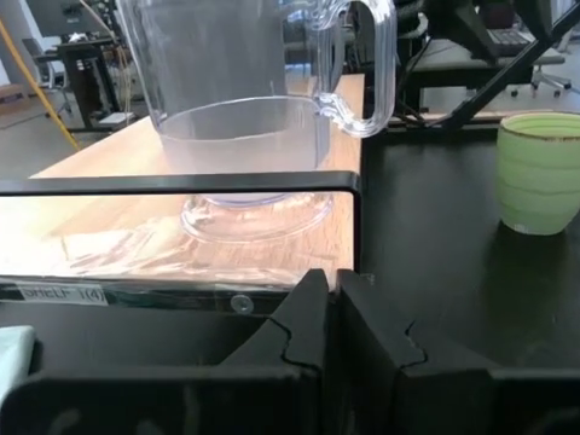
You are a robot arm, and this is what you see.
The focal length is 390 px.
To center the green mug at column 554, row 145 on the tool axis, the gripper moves 20.8 cm to the right and 0.3 cm up.
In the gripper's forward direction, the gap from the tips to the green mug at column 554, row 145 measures 23.6 cm.
